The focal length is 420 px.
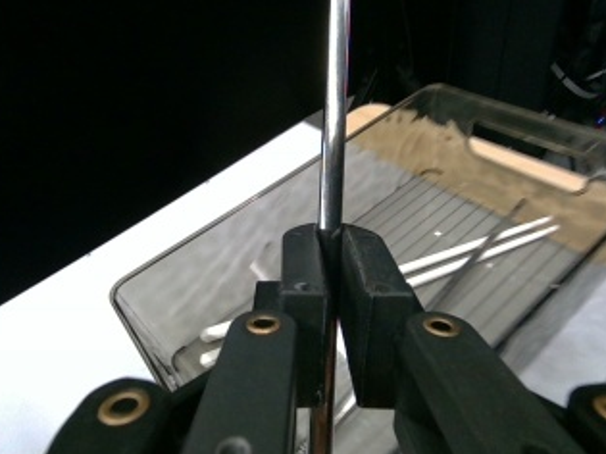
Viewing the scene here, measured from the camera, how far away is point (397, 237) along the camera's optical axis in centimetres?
30.6

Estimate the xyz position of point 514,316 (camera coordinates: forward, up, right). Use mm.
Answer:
(245, -52, 122)

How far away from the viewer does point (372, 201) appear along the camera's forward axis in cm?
33.0

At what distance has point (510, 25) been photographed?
106.5cm

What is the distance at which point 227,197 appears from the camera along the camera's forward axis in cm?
37.5

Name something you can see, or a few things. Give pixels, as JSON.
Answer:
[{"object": "thin metal chopstick", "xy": [335, 112]}]

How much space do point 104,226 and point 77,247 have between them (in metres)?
0.034

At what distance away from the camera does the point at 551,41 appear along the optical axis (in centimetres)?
102.2

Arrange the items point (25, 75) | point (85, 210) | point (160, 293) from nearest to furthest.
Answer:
1. point (160, 293)
2. point (25, 75)
3. point (85, 210)

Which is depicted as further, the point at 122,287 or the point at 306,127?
the point at 306,127

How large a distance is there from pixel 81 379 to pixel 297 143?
27.4cm

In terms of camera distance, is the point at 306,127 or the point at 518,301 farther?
the point at 306,127

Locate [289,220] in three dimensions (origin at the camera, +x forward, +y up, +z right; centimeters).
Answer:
(28.2, 0.5, -0.9)

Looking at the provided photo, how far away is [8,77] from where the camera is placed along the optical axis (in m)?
0.340

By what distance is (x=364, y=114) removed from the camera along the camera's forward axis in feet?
1.518

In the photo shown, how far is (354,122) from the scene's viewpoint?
45.5cm

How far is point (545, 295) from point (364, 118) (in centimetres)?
32.4

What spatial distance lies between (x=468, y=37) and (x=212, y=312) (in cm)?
116.4
